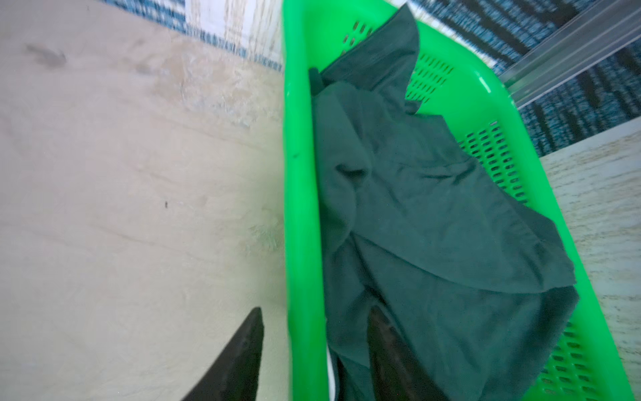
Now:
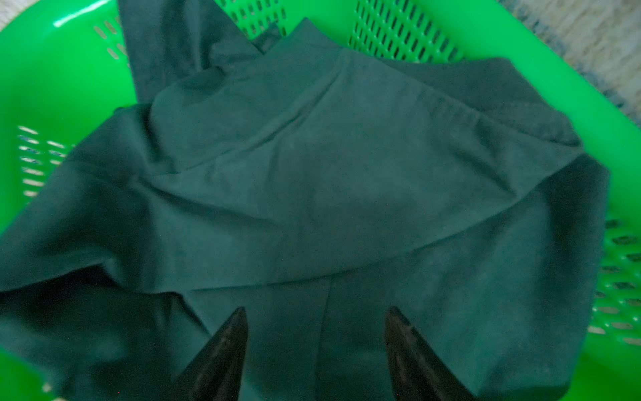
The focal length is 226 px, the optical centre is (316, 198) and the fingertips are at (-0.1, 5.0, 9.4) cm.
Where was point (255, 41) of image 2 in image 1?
[406, 101]
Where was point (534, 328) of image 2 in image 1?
[510, 368]
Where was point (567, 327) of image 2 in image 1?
[529, 371]
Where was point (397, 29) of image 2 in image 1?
[491, 159]
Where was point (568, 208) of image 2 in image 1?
[553, 307]
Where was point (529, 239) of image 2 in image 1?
[528, 316]
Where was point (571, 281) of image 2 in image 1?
[541, 346]
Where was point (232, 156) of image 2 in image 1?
[413, 172]
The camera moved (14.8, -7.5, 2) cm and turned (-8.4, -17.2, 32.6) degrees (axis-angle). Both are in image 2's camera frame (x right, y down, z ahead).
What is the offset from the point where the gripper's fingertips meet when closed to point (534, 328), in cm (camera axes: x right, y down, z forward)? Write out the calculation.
Match in image 1: (510, 368)
Lens distortion: small
Corrected for the turn = (510, 368) rotated by (8.4, 17.2, -32.6) degrees = (741, 189)
Disparity in x = 741 - 534 = 207 px
Pixels from centre = 741 - 316 = 425 px
Depth = (focal length * move right - pixels from centre * move ahead) / disparity = (226 * 14.8 - 425 * 2) / 207 = (3344.8 - 850) / 207 = 2494.8 / 207 = 12.1 cm
Right of the camera ≈ 11.7 cm
Down from the camera ≈ 6.6 cm
Offset = (right, down, depth) - fingertips = (11.7, 6.6, 12.1) - (-0.1, 5.0, 9.4) = (11.8, 1.6, 2.7) cm
Would closing now pinch that exact spot? no
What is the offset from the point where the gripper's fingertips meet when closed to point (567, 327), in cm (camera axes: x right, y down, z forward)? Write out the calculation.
Match in image 1: (529, 371)
Lens distortion: small
Corrected for the turn = (529, 371) rotated by (8.4, 17.2, -32.6) degrees = (781, 179)
Disparity in x = 781 - 567 = 214 px
Pixels from centre = 781 - 316 = 465 px
Depth = (focal length * move right - pixels from centre * move ahead) / disparity = (226 * 14.8 - 465 * 2) / 214 = (3344.8 - 930) / 214 = 2414.8 / 214 = 11.3 cm
Right of the camera ≈ 12.6 cm
Down from the camera ≈ 6.1 cm
Offset = (right, down, depth) - fingertips = (12.6, 6.1, 11.3) - (-0.1, 5.0, 9.4) = (12.7, 1.1, 1.9) cm
Would closing now pinch that exact spot? no
